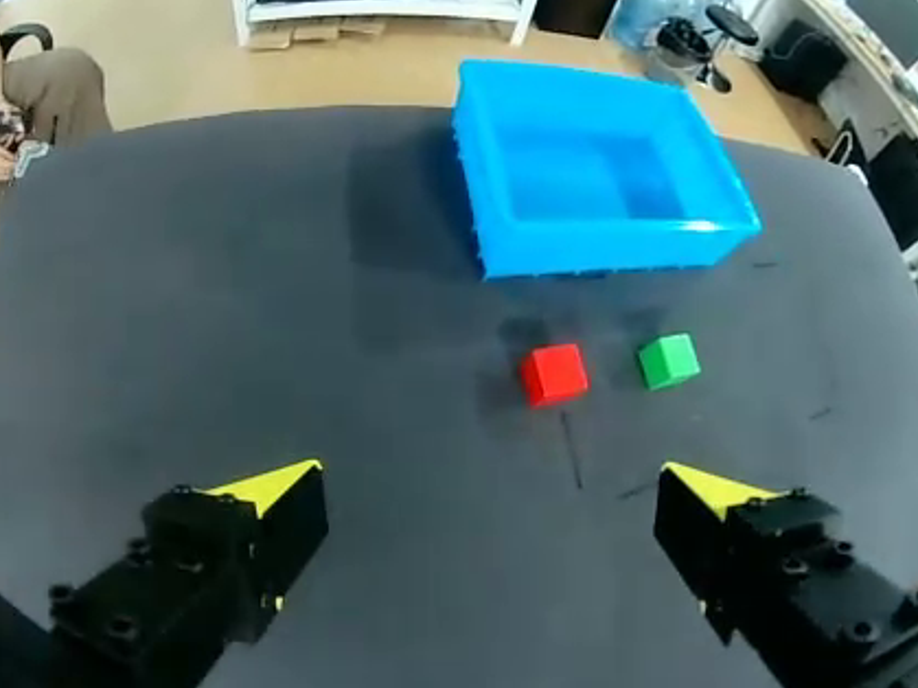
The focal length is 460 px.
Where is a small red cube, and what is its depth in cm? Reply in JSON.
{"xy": [553, 369], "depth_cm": 27.6}
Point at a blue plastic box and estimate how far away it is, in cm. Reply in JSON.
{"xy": [597, 172], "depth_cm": 39.7}
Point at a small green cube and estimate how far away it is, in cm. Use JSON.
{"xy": [671, 358], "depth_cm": 29.8}
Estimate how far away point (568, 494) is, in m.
0.27
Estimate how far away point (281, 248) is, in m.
0.30
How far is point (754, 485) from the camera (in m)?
0.30
